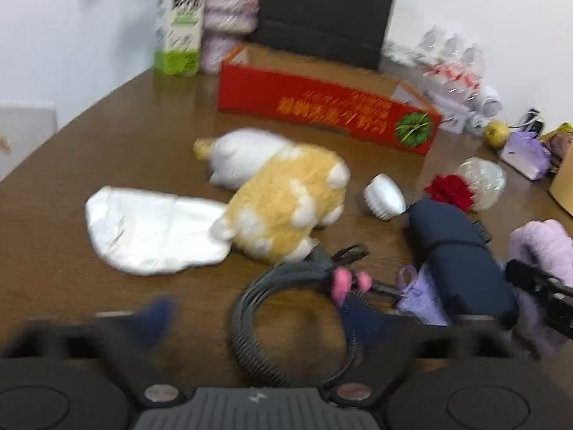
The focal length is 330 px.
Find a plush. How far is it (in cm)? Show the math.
Pixel: (295, 194)
Opposite edges: (252, 177), (313, 228)
Span in the image = √((313 − 252)² + (228 − 177)²) = 80 px
Real span ≈ 5.1 cm
Depth = focal length × real span ÷ span in the image = 330 × 5.1 ÷ 80 = 21.0 cm
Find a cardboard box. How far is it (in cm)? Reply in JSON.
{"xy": [261, 80], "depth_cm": 41.3}
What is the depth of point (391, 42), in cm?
57.8
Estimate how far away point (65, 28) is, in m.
0.654
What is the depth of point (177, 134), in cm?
36.6
